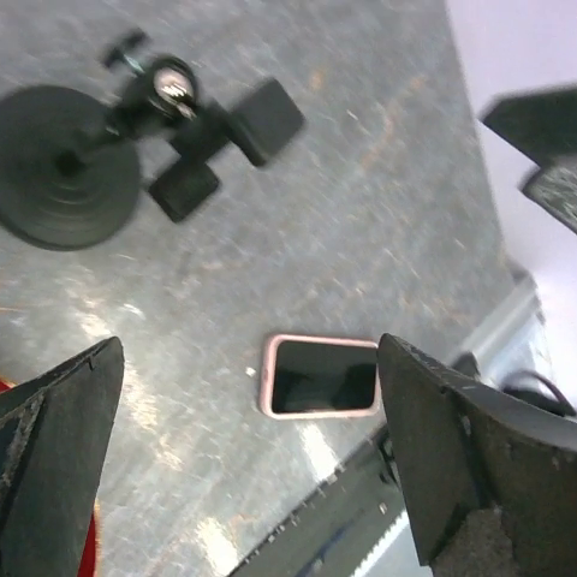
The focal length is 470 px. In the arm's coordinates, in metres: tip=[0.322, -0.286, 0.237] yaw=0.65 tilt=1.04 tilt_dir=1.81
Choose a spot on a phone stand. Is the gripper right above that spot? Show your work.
Phone stand: pixel (54, 156)
Going straight down, the gripper lands at: (78, 327)
Gap right in the picture ≈ -0.021 m
Gap up in the picture ≈ 0.115 m
Picture right, in the arm's axes = (cos(yaw), sin(yaw)) = (cos(0.65), sin(0.65)) = (0.796, 0.605)
Picture up, in the arm's axes = (-sin(yaw), cos(yaw)) = (-0.605, 0.796)
Move = gap right × picture right + gap up × picture up = -0.021 × (0.796, 0.605) + 0.115 × (-0.605, 0.796) = (-0.086, 0.079) m
New position = tip + move = (0.322, -0.286) + (-0.086, 0.079) = (0.236, -0.207) m
Length of the move = √((-0.086)² + 0.079²) = 0.117 m
Lined up (within 0.02 m)? 0.117 ≥ 0.02, so no
